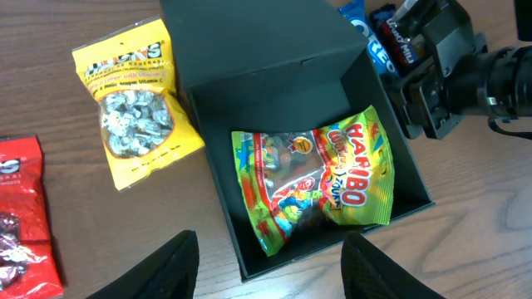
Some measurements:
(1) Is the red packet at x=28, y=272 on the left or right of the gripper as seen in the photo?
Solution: left
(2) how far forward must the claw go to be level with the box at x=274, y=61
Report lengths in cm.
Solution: about 20.7 centimetres
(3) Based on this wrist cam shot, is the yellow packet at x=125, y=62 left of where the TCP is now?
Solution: yes
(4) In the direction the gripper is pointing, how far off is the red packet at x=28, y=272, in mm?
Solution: about 107 millimetres
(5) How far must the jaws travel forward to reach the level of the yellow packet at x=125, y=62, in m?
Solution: about 0.233 metres
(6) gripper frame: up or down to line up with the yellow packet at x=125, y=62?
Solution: up
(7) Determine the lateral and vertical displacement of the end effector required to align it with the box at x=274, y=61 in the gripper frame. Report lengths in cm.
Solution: 0.7 centimetres to the right; 3.4 centimetres up
